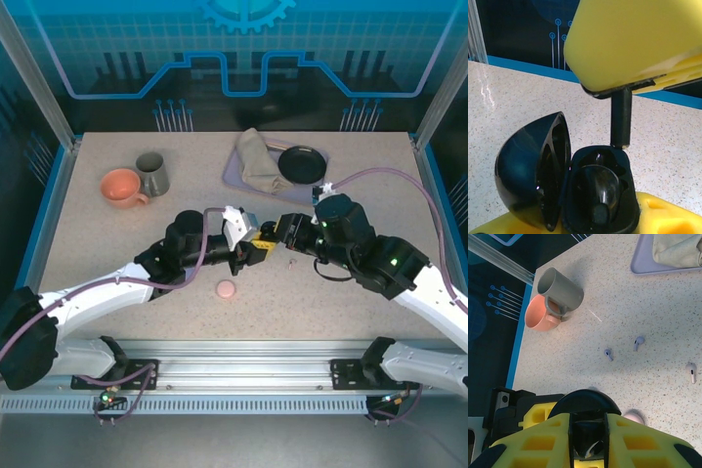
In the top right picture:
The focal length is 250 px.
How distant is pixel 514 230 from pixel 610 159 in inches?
1.44

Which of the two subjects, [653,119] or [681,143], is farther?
[653,119]

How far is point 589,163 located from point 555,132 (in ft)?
0.050

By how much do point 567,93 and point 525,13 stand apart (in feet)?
0.847

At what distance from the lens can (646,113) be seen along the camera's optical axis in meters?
0.558

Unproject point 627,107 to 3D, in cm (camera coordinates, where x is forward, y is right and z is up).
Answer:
(7.7, 1.3, 0.3)

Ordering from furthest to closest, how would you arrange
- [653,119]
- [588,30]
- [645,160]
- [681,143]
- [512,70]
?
1. [512,70]
2. [653,119]
3. [681,143]
4. [645,160]
5. [588,30]

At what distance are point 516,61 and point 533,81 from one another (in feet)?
0.508

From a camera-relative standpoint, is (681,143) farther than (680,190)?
Yes

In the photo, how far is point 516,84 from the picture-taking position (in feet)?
2.115

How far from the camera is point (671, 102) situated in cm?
61.9

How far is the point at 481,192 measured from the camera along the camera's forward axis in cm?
38.3

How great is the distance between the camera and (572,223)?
57 mm

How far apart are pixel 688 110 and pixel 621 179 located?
0.550 meters

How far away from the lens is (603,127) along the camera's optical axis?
517 millimetres

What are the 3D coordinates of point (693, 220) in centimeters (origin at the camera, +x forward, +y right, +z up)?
(6.5, 2.9, -2.8)

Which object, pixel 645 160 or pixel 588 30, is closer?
pixel 588 30

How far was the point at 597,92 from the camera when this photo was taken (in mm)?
70

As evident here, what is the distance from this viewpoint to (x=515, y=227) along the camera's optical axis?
0.066 metres

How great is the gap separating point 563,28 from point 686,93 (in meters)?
0.369

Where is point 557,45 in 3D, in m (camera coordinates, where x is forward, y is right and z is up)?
(0.698, -0.078, 0.199)

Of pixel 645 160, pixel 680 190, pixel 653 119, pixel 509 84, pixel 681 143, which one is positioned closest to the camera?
pixel 680 190

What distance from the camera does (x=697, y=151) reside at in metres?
0.464
